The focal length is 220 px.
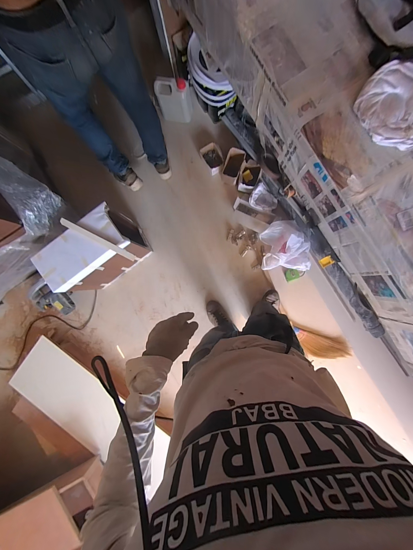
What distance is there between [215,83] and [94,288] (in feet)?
4.308

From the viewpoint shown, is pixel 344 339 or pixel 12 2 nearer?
pixel 12 2

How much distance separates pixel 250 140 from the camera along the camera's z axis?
1.280m

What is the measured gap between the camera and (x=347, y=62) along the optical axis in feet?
1.889

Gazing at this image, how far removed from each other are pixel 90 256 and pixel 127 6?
1.321 meters

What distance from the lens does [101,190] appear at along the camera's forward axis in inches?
67.42

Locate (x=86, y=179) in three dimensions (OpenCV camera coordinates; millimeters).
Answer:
(-877, -693, 1646)

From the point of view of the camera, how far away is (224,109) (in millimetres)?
1292

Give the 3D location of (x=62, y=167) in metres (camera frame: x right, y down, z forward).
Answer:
(-0.990, -0.732, 1.550)

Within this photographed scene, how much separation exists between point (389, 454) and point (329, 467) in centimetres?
7.2

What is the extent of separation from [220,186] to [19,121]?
1.255 metres

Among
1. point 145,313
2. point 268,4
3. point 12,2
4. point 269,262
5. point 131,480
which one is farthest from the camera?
point 145,313

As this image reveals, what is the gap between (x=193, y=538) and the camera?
15.9cm

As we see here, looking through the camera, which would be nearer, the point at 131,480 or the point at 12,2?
the point at 131,480

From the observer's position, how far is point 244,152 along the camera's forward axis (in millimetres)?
1259

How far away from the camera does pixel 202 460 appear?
0.702 feet

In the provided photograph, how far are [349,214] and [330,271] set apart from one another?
770mm

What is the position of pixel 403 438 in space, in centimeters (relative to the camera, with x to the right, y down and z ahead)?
(107.4, 89.2, 118.1)

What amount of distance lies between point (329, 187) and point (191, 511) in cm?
71.0

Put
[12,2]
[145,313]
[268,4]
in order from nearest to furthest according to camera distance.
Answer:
[12,2], [268,4], [145,313]

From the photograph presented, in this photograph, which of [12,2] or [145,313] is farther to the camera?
[145,313]

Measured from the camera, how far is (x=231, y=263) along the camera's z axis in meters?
1.376

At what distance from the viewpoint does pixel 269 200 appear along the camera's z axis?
1.334 meters
